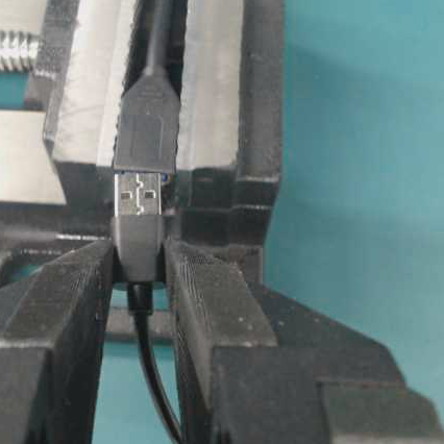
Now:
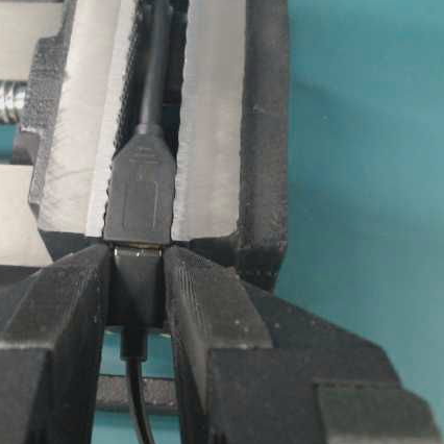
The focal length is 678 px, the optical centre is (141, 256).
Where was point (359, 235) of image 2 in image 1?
[348, 183]
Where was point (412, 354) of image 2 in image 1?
[395, 290]
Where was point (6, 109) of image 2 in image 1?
[20, 58]
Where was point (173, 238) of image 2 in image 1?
[177, 167]
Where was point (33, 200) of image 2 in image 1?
[47, 136]
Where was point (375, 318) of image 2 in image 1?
[362, 257]
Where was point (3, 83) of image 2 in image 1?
[18, 34]
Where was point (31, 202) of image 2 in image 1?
[45, 138]
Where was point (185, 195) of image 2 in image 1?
[187, 130]
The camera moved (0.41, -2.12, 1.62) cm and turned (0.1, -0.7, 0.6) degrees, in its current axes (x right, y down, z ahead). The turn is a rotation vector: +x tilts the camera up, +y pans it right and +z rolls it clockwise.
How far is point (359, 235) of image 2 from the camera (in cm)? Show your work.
Match in image 1: (348, 183)
Lens distortion: small
With the camera's turn undone = (348, 183) rotated by (-0.1, 0.7, -0.6) degrees = (356, 182)
Parallax in y = 182 - 235 = -53 px
Pixels from centre = 182 - 256 = -74 px
Depth = (focal length · move down - pixels from centre · move ahead) / parallax = (678 · (-2.12) - (-74) · 1.62) / (-53) = (-1437.36 - (-119.88)) / (-53) = -1317.48 / (-53) = 24.9 cm
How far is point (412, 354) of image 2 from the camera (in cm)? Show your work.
Match in image 1: (395, 290)
Lens distortion: small
With the camera's turn undone = (395, 290) rotated by (-0.1, 0.7, -0.6) degrees = (405, 289)
Parallax in y = 289 - 354 = -65 px
Pixels from centre = 289 - 256 = 33 px
Depth = (focal length · move down - pixels from centre · move ahead) / parallax = (678 · (-2.12) - 33 · 1.62) / (-65) = (-1437.36 - 53.46) / (-65) = -1490.82 / (-65) = 22.9 cm
